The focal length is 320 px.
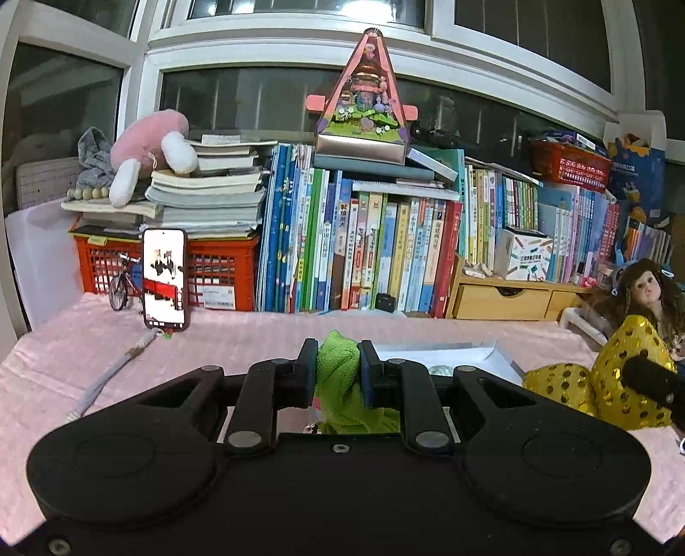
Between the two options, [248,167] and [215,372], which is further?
[248,167]

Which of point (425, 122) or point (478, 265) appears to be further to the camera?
point (425, 122)

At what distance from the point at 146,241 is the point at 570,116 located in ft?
3.43

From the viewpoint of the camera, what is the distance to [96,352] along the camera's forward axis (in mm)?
356

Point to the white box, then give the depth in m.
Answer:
(471,355), 0.454 m

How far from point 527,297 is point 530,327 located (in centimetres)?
6.4

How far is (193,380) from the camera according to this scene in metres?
0.08

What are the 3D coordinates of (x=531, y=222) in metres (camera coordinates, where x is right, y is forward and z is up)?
(0.428, 0.624, 0.107)

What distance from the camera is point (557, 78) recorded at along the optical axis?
0.58 m

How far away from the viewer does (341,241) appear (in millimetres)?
571

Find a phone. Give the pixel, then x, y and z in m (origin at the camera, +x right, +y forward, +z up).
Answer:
(165, 278), at (-0.276, 0.451, -0.014)

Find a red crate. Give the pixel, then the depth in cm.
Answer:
(214, 274), 51.5 cm

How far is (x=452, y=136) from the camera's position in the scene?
58.1cm

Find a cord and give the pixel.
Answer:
(107, 377)

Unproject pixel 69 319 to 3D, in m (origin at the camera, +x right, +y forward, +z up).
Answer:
(-0.478, 0.408, -0.089)

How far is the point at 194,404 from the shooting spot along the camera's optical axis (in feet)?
0.23

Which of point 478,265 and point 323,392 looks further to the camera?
point 478,265

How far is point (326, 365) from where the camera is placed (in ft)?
0.45

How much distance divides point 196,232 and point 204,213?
0.03 m

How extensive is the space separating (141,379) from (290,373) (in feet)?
1.15

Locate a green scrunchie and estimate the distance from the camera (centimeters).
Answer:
(341,385), 13.1 centimeters

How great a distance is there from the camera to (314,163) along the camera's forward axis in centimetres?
51.4
